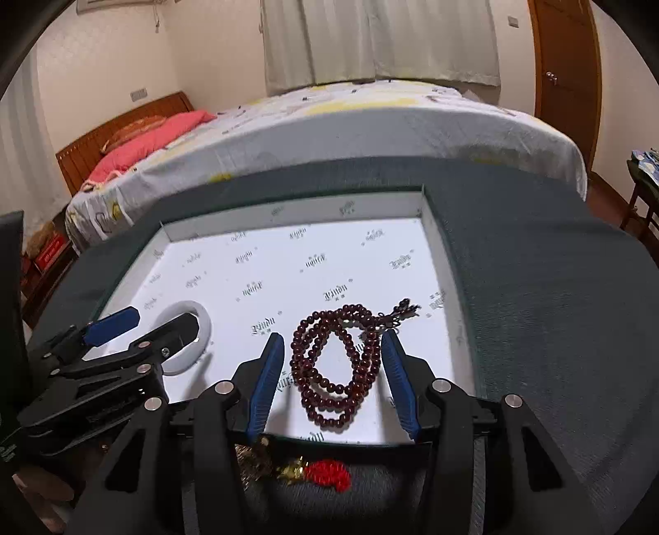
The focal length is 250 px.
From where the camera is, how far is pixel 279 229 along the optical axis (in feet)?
0.865

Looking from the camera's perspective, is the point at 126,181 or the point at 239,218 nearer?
the point at 239,218

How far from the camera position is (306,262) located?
22.0cm

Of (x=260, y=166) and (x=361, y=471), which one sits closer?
(x=361, y=471)

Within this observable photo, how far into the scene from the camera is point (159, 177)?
558 mm

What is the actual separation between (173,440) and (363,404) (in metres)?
0.102

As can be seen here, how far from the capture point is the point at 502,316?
15.0cm

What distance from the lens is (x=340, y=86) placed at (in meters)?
1.295

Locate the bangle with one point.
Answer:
(197,341)

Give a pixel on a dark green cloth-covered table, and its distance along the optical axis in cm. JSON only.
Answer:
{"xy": [536, 288], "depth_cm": 15.8}

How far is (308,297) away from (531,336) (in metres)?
0.170

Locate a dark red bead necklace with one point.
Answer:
[335,361]

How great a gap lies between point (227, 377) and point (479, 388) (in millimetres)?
154

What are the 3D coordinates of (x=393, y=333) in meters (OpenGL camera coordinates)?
(0.028, -0.027, -0.114)

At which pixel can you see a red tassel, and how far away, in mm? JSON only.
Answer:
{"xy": [317, 471], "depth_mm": 98}

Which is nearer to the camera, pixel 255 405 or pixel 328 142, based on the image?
pixel 255 405

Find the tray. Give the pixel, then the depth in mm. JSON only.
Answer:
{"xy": [448, 263], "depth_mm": 157}

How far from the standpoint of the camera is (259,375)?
0.281 ft

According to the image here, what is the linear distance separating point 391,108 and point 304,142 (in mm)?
180

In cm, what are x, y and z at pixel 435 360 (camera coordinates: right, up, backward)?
(6.3, -5.2, -13.9)

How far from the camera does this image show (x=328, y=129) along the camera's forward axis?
0.425 metres

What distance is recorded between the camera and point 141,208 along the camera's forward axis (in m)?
0.615
